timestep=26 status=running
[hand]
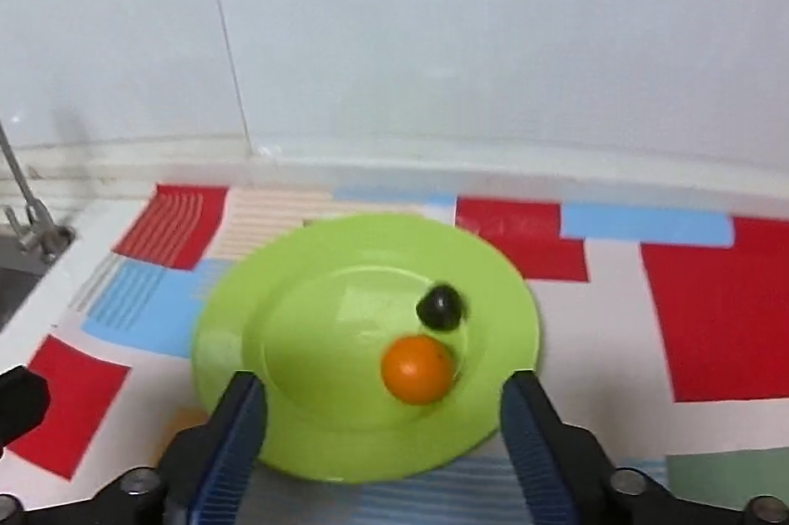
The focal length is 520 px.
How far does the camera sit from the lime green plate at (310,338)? 32.9 centimeters
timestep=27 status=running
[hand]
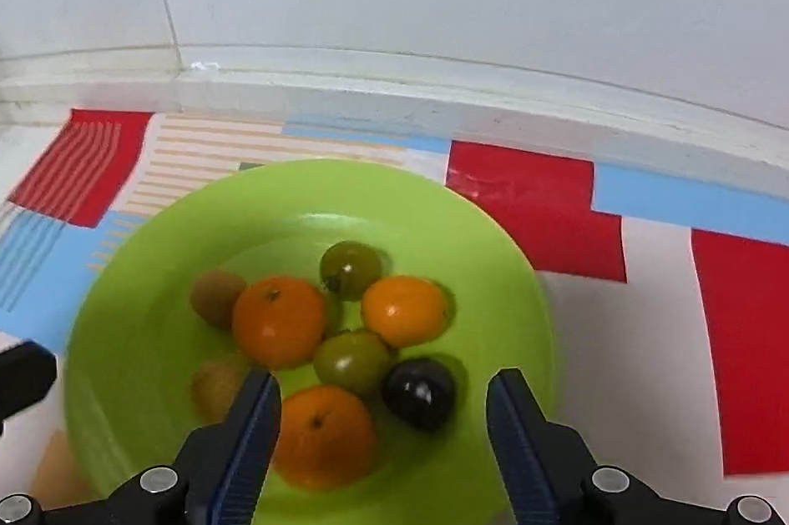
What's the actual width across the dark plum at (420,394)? 3.0 centimeters
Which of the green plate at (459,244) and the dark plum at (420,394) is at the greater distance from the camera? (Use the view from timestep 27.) the green plate
